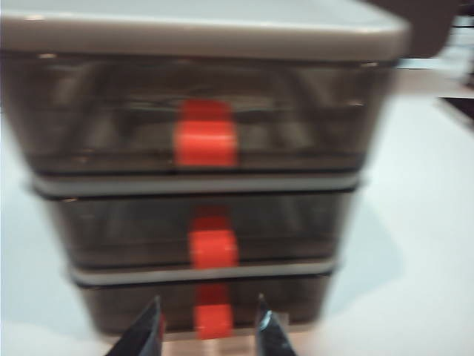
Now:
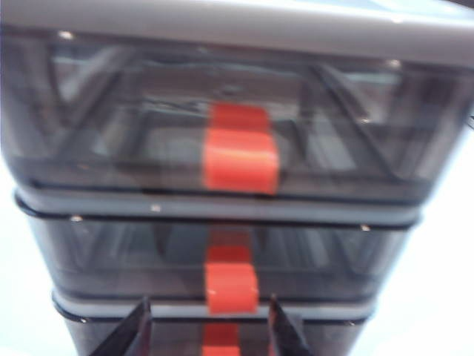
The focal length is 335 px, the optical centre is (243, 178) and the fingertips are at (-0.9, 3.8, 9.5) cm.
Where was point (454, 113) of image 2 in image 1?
[374, 98]
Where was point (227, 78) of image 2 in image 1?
[198, 79]
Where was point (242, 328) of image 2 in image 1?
[228, 286]
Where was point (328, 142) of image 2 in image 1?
[293, 126]
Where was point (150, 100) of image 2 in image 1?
[134, 100]
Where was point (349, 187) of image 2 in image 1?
[300, 160]
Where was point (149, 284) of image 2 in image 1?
[147, 254]
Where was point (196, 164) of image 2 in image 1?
[174, 149]
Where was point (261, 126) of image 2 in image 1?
[223, 116]
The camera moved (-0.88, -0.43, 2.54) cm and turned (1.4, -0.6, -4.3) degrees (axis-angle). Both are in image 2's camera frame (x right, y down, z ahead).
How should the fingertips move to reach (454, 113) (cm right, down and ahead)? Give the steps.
Same point in image 1: (374, 98)
Lens distortion: small
Corrected for the turn = (374, 98) rotated by (-1.4, 0.6, 4.3) degrees = (383, 116)
Parallax in x = 383 - 454 = -71 px
Pixels from centre = 383 - 243 = 140 px
Depth = (focal length · move right - pixels from centre · move ahead) / parallax = (335 · (-0.88) - 140 · 2.54) / (-71) = (-294.8 - 355.6) / (-71) = -650.4 / (-71) = 9.2 cm
Right of the camera = (x - centre x) · depth / focal length = (454 - 243) · 9.2 / 335 = 5.8 cm
Down from the camera = (y - centre y) · depth / focal length = (113 - 178) · 9.2 / 335 = -1.8 cm
Offset = (right, down, depth) - fingertips = (5.8, -1.8, 9.2) - (-0.9, 3.8, 9.5) = (6.7, -5.6, -0.3) cm
Between the fingers? no
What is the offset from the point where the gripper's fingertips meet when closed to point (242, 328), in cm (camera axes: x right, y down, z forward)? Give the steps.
Same point in image 1: (228, 286)
Lens distortion: small
Corrected for the turn = (228, 286) rotated by (-1.4, 0.6, 4.3) degrees = (223, 294)
Parallax in y = 294 - 328 = -34 px
Pixels from centre = 294 - 178 = 116 px
Depth = (focal length · move down - pixels from centre · move ahead) / parallax = (335 · (-0.43) - 116 · 2.54) / (-34) = (-144.05 - 294.64) / (-34) = -438.69 / (-34) = 12.9 cm
Right of the camera = (x - centre x) · depth / focal length = (242 - 243) · 12.9 / 335 = 0.0 cm
Down from the camera = (y - centre y) · depth / focal length = (328 - 178) · 12.9 / 335 = 5.8 cm
Offset = (right, down, depth) - fingertips = (0.0, 5.8, 12.9) - (-0.9, 3.8, 9.5) = (0.9, 2.0, 3.4) cm
Between the fingers? no
